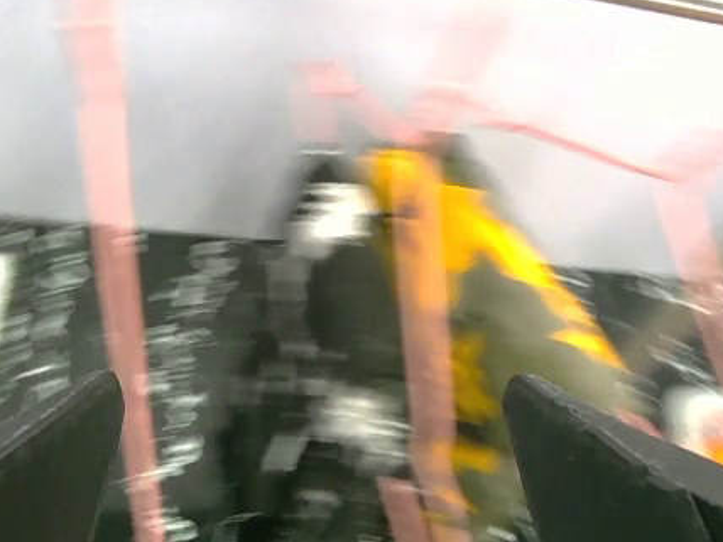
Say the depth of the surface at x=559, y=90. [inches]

25 inches

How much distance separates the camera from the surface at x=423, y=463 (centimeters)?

35 centimeters

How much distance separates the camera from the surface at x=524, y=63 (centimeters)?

61 centimeters

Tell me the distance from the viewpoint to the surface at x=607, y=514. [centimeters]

10 centimeters

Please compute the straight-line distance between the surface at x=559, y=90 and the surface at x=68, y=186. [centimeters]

50 centimeters

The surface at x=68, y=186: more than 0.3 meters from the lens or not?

yes

